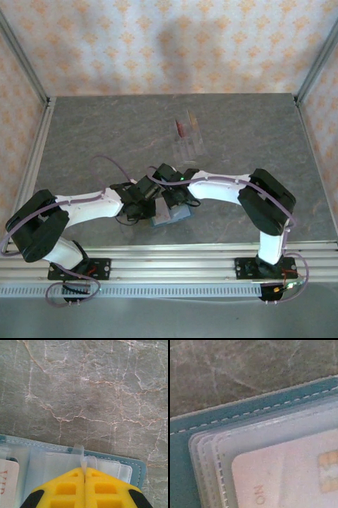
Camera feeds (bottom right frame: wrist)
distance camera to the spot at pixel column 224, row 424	0.084m
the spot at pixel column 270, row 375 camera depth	0.091m
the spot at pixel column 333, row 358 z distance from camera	0.098m
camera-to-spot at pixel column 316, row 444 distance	0.084m
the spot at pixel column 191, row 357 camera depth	0.081m
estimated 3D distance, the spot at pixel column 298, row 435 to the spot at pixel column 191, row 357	0.034m
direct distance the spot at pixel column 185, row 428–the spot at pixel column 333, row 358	0.048m
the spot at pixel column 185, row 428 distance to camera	0.082m
